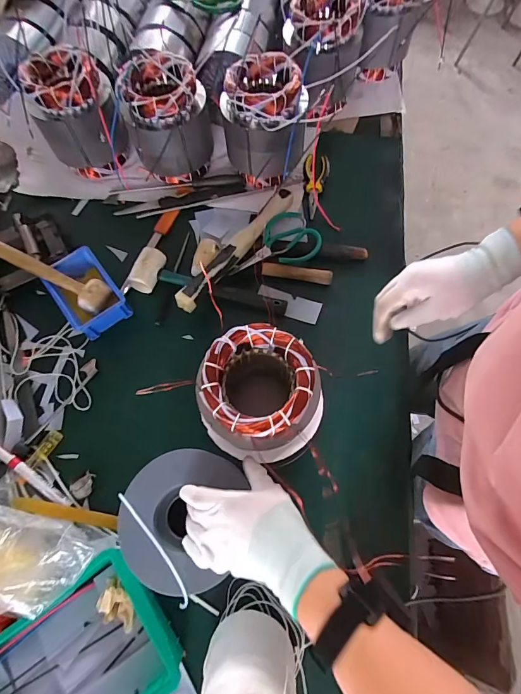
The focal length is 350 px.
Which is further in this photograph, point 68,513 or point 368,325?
point 368,325

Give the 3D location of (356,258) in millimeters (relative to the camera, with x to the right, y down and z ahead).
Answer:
(182, -168, 667)

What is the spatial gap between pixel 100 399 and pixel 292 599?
1.438ft

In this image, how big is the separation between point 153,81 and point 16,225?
0.377m

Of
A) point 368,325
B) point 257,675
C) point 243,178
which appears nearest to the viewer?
point 257,675

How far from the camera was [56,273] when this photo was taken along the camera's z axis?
0.612m

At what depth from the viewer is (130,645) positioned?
46.4 centimetres

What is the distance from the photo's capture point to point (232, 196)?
2.406ft

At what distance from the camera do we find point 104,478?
56.9cm

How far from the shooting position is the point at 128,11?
32.40 inches

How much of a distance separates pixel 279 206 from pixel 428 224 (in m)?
1.219

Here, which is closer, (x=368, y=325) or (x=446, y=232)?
(x=368, y=325)

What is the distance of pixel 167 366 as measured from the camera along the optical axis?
0.631 m

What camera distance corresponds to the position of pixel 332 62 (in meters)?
0.688

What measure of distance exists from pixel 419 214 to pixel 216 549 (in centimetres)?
170.7

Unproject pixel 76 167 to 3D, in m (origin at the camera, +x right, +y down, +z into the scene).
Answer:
(-0.380, -0.372, 0.729)

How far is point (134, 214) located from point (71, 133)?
17.9cm

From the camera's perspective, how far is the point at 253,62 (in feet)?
2.047

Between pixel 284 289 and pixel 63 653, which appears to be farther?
pixel 284 289

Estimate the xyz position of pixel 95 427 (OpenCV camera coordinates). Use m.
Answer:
(-0.279, 0.136, 0.593)

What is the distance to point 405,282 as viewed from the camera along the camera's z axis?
1.268 feet

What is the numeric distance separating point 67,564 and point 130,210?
621mm

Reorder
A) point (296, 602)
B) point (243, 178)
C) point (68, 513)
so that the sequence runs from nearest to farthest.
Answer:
point (296, 602)
point (68, 513)
point (243, 178)
